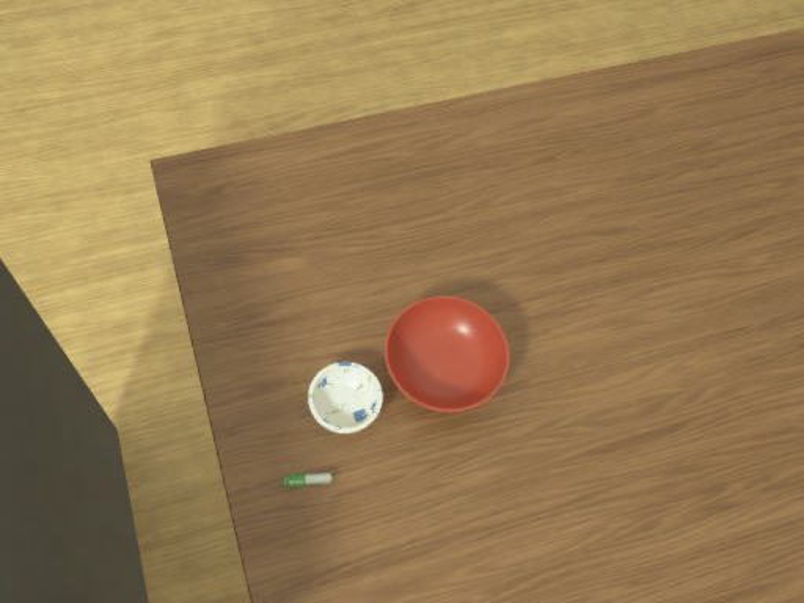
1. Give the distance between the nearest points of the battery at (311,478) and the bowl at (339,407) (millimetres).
43 mm
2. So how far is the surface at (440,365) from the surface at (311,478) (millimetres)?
201 mm
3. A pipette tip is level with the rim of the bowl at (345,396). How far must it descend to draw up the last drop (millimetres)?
24 mm
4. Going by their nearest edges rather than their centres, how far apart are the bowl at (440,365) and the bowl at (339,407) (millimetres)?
15 mm
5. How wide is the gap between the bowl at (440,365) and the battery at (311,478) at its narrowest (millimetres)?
117 mm
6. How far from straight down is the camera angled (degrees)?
27°
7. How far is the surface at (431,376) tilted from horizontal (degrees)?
0°
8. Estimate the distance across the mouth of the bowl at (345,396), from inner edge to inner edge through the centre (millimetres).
74 mm
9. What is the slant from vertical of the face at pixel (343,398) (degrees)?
90°
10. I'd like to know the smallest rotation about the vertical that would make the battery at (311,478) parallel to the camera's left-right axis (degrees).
4°
